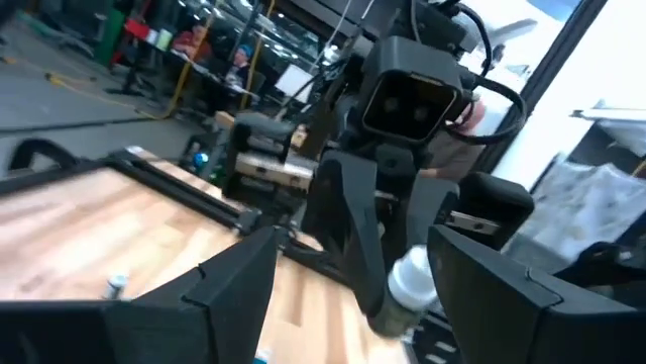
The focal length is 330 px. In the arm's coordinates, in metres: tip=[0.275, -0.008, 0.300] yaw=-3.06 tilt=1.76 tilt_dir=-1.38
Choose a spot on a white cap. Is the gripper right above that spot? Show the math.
White cap: at (411, 284)
Going straight down, the gripper lands: below the image
Gap right in the image ≈ 0.028 m
Gap up in the image ≈ 0.008 m
Image right, in the arm's axes = (cos(yaw), sin(yaw)) = (cos(-3.06), sin(-3.06)) = (-0.997, -0.082)
Image up, in the arm's axes = (-sin(yaw), cos(yaw)) = (0.082, -0.997)
Move = gap right × image right + gap up × image up = 0.028 × (-0.997, -0.082) + 0.008 × (0.082, -0.997) = (-0.027, -0.010) m
Target = tip + move = (0.275, -0.008) + (-0.027, -0.010) = (0.248, -0.018) m
Length of the move = √((-0.027)² + (-0.010)²) = 0.029 m
Lined up (within 0.02 m)? 0.029 ≥ 0.02, so no
